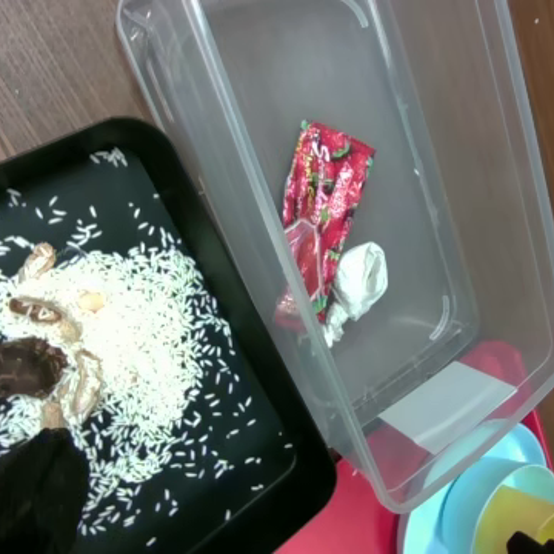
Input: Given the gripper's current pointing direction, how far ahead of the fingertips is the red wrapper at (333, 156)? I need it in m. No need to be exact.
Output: ~0.27 m
